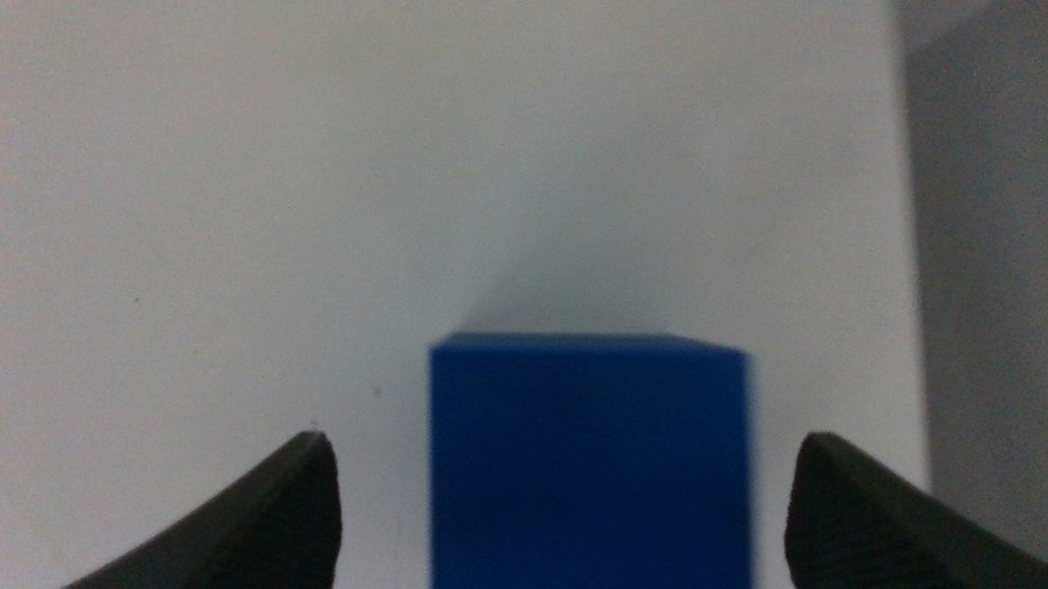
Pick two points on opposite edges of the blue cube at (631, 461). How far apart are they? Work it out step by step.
Actual size: about 5.1 cm
Endpoints: (431, 461), (747, 461)
Apparent size = 747 - 431 = 316 px
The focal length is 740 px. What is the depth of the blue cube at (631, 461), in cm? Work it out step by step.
Distance = focal length * actual size / apparent size = 740 * 5.1 / 316 = 11.9 cm
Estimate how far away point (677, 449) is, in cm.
12.0
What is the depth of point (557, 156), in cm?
17.1
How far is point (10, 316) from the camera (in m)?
0.168
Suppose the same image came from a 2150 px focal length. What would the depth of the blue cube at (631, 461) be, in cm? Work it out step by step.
Distance = focal length * actual size / apparent size = 2150 * 5.1 / 316 = 34.7 cm
